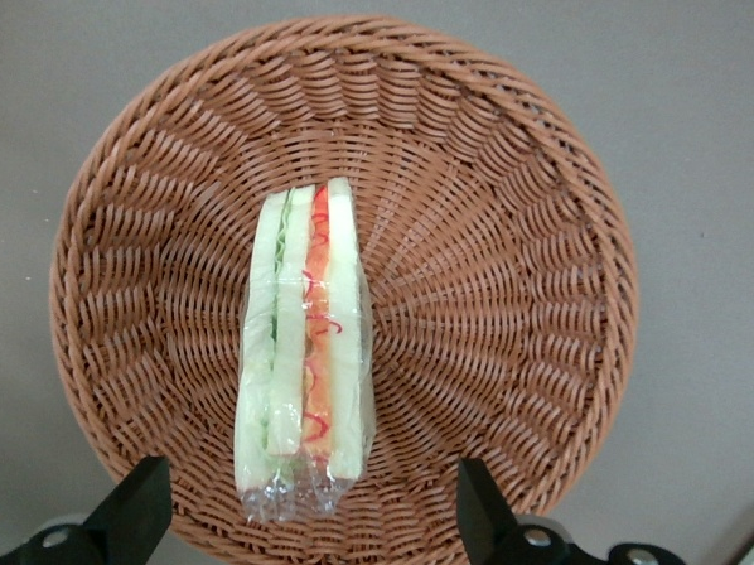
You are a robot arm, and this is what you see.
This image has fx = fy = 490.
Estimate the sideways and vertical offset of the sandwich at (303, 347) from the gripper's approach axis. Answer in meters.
It's 0.008 meters to the left and 0.030 meters up in the gripper's frame.
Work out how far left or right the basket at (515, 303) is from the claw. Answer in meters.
It's 0.105 meters to the right.
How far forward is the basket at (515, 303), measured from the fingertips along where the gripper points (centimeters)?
Still 12.4 centimeters.
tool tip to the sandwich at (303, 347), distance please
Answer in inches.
I'd put it at 2.1 inches.
